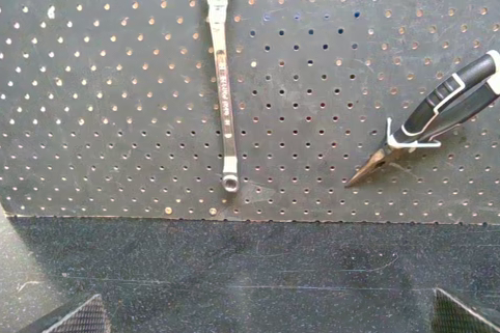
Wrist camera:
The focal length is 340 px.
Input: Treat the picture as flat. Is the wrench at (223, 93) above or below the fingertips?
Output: above
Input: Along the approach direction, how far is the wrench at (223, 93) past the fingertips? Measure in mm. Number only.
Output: 253
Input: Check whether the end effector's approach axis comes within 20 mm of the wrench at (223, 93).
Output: no
